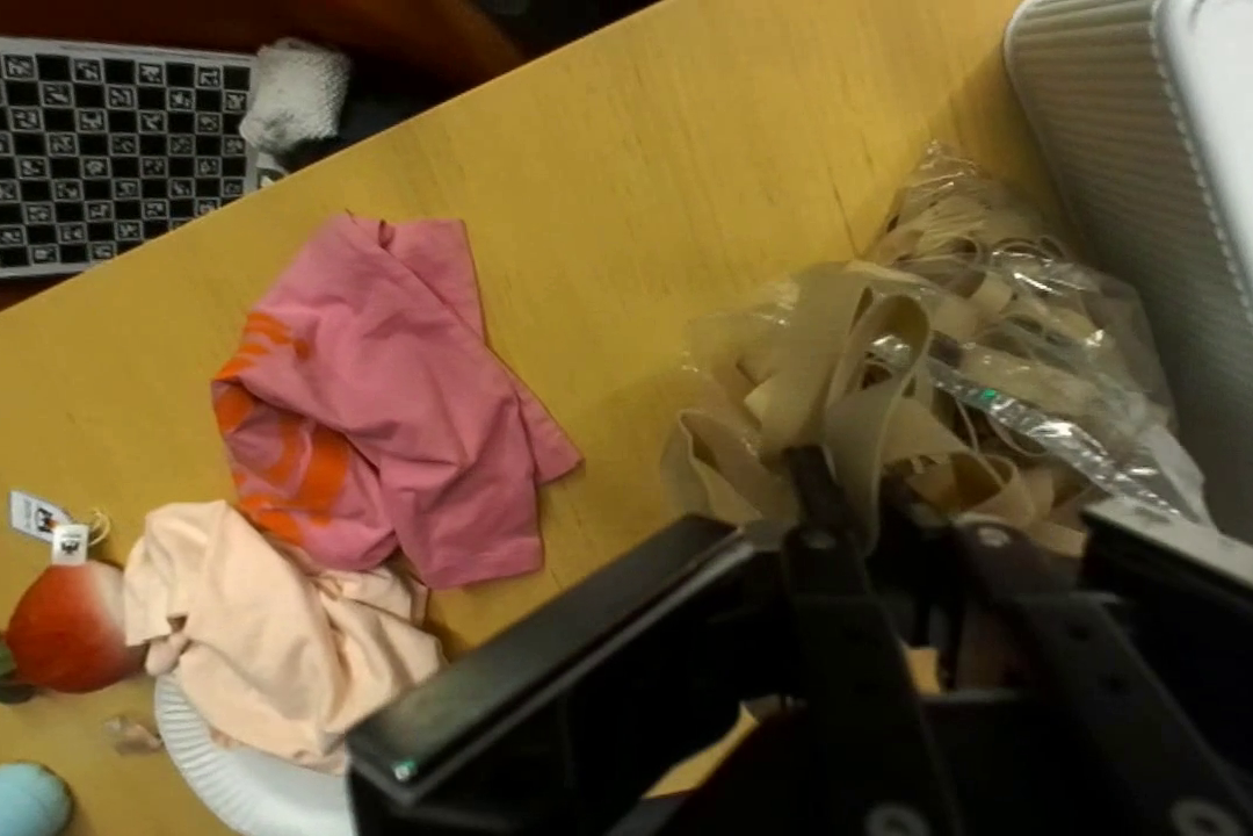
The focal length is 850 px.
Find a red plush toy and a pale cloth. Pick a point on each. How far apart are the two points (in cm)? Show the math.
Red plush toy: pixel (65, 634), depth ≈ 52.6 cm
Pale cloth: pixel (292, 648), depth ≈ 48.6 cm
Difference across the image ≈ 15.9 cm
Depth difference = 52.6 - 48.6 = 4.0 cm
Distance = √(difference across the image² + depth difference²) = √(15.9² + 4.0²) = 16.4 cm
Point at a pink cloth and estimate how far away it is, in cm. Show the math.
Pixel: (396, 442)
Edge pixels: (297, 256), (461, 584)
Size in pixels = √((461 - 297)² + (584 - 256)²) = 367 px
Actual size ≈ 20.7 cm
Distance from the camera = focal length · actual size / size in pixels = 850 · 20.7 / 367 = 47.9 cm
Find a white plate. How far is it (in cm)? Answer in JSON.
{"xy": [272, 799], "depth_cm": 62.0}
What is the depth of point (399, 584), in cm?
51.9
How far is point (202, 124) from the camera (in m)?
0.683
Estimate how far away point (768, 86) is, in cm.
41.7
